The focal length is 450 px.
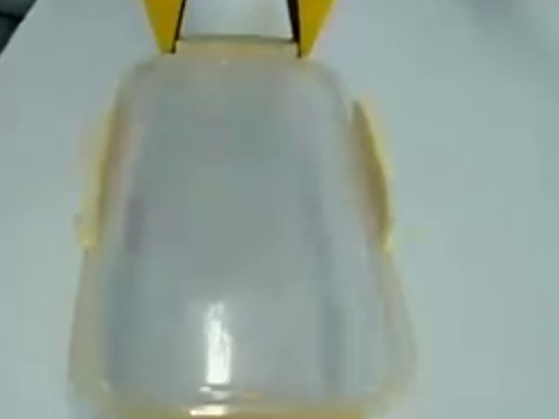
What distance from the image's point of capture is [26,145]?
0.27m

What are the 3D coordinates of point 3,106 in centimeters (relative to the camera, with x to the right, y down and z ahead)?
(-20.5, -8.1, 29.1)

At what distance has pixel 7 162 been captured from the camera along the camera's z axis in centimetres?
25.9

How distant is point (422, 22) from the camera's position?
44.4 centimetres

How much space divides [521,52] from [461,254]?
33.0 centimetres

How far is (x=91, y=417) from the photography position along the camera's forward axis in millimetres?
178

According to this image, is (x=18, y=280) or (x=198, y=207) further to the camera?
(x=18, y=280)

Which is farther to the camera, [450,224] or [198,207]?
[450,224]

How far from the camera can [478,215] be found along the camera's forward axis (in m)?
0.28

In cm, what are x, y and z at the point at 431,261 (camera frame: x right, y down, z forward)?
(9.0, 2.9, 25.7)

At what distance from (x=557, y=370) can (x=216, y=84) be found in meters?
0.24

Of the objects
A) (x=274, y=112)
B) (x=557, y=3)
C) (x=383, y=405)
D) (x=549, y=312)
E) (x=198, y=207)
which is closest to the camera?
(x=198, y=207)

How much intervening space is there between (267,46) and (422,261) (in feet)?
0.49

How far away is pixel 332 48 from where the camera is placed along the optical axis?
1.241ft

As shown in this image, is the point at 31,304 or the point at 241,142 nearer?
the point at 241,142

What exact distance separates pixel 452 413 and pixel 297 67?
7.16 inches

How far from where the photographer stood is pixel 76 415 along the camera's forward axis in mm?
177

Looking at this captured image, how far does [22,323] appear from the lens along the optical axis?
0.652ft

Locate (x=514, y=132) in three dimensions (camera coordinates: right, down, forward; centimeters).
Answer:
(20.3, -6.8, 35.1)

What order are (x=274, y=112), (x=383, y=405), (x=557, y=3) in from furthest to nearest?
(x=557, y=3), (x=383, y=405), (x=274, y=112)

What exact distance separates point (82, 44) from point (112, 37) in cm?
2.7

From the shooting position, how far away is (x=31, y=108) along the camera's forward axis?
0.29 m

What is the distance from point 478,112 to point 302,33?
213 mm
